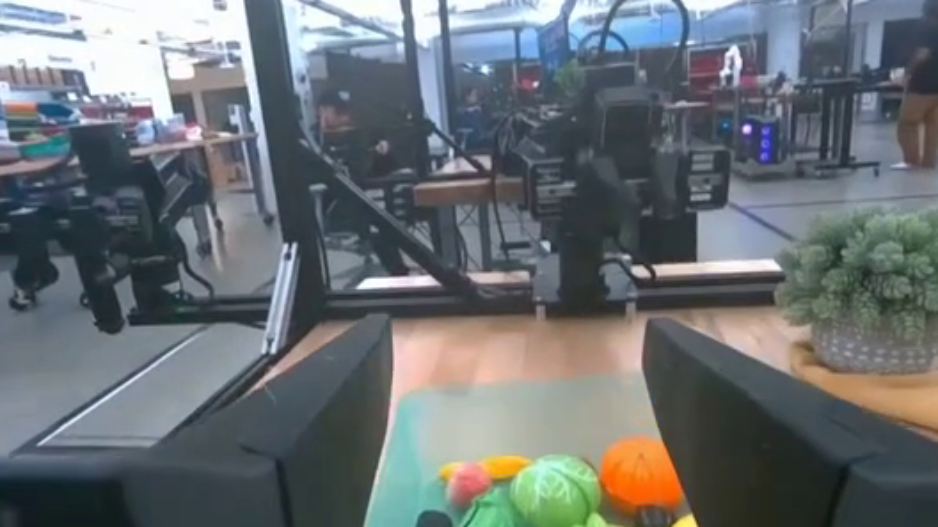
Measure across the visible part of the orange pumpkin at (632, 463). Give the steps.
True size ≈ 3.9 cm
Edge pixels: (624, 441), (648, 504)
Size in the image = √((648 − 624)² + (504 − 441)²) = 67 px
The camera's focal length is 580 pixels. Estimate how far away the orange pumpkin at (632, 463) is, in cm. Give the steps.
Depth = focal length × true size ÷ size in the image = 580 × 3.9 ÷ 67 = 33.8 cm
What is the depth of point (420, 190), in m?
2.023
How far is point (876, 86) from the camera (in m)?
4.751
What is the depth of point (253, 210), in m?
5.330
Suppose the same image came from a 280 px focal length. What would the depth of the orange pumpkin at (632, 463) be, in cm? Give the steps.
Depth = focal length × true size ÷ size in the image = 280 × 3.9 ÷ 67 = 16.3 cm
